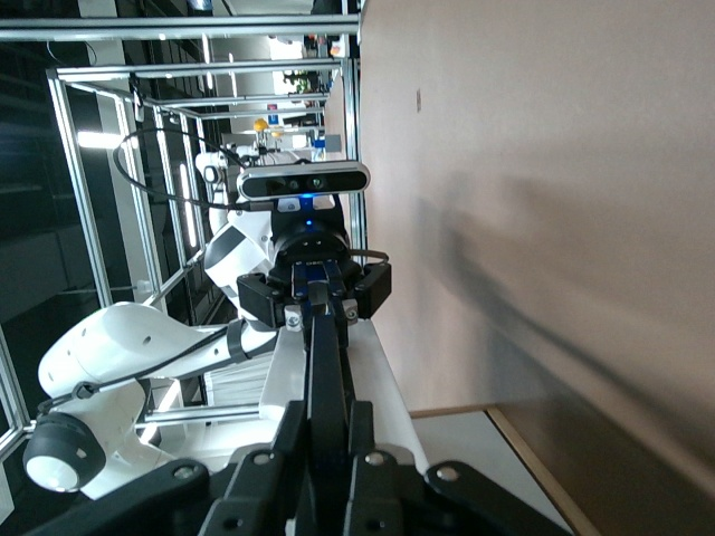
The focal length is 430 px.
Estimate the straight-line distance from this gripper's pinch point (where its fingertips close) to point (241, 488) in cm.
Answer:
6.2

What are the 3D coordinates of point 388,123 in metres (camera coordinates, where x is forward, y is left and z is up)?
(0.860, -0.055, 0.292)

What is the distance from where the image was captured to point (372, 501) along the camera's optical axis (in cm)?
9.5

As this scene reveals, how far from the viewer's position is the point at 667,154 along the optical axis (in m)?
0.19

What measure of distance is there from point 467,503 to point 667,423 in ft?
0.53

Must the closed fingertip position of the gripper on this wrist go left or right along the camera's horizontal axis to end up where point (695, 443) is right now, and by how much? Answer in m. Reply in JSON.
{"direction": "right", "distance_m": 0.159}

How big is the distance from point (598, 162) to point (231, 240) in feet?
1.02

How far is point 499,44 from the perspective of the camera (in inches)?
13.75

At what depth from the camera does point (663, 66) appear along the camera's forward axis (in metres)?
0.19

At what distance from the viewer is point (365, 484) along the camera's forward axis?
107 mm

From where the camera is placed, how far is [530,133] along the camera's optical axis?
1.026ft

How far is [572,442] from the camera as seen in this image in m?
0.29

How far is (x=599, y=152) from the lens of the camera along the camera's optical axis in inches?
9.40

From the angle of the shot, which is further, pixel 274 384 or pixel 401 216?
pixel 401 216

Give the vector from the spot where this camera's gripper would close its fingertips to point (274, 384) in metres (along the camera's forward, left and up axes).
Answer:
(0.047, 0.031, 0.004)

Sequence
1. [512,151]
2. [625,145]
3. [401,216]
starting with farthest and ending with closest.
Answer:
[401,216], [512,151], [625,145]

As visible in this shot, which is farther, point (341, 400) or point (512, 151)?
point (512, 151)

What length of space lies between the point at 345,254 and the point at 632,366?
0.19 m

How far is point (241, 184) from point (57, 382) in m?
0.38

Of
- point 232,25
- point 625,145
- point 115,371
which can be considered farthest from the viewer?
point 232,25

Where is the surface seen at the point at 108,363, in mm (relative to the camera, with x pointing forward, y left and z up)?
(478, 280, -105)

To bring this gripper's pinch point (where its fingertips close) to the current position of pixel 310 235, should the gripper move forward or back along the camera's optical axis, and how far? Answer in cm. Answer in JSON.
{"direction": "forward", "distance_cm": 14.0}

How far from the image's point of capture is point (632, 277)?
0.22 meters

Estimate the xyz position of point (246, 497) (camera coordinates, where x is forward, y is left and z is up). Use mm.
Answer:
(99, 26, -53)

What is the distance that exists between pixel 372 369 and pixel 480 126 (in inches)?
11.00

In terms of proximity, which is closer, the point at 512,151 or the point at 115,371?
the point at 512,151

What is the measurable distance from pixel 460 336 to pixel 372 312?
0.866ft
